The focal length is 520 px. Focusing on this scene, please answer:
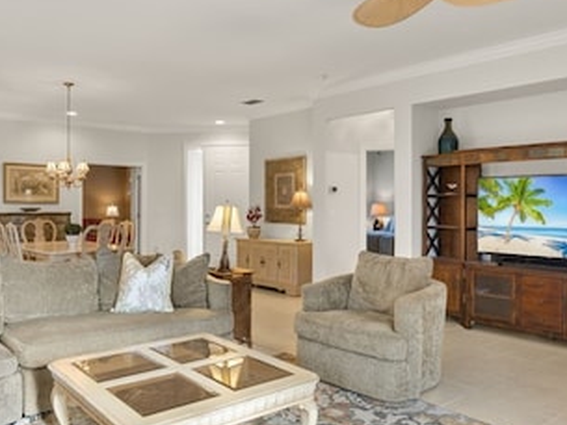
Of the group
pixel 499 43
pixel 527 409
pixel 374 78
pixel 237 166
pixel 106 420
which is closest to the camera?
pixel 106 420

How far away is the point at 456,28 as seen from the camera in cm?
413

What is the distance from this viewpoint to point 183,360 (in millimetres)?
2660

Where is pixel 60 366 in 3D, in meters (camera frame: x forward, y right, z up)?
(2.45, -1.10, -0.76)

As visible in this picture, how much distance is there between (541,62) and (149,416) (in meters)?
4.10

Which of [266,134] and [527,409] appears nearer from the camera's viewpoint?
[527,409]

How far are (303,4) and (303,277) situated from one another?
4.06 meters

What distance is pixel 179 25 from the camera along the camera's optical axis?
12.6 feet

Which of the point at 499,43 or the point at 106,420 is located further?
the point at 499,43

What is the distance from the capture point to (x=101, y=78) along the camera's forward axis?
539 cm

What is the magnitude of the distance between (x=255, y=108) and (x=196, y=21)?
3.40m

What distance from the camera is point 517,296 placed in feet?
16.2

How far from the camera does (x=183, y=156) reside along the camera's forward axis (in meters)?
9.06

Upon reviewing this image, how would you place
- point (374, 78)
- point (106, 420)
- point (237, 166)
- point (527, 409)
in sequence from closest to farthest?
point (106, 420), point (527, 409), point (374, 78), point (237, 166)

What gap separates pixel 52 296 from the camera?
3361 mm

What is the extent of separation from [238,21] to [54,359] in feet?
8.52

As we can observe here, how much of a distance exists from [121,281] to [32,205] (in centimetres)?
476

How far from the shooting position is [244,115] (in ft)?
25.3

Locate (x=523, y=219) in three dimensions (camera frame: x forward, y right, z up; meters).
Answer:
(5.10, 2.18, -0.07)

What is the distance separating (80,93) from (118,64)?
1514 millimetres

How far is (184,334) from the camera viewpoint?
3386mm

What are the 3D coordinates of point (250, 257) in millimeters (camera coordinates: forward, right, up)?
(7601, -529, -651)
